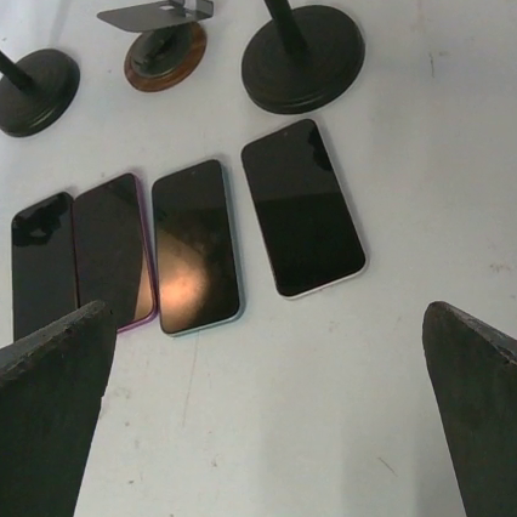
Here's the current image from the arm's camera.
forward reach from the fingertips to the black phone at (112, 256):
0.203 m
the black phone at (112, 256) horizontal side vs hand:
left
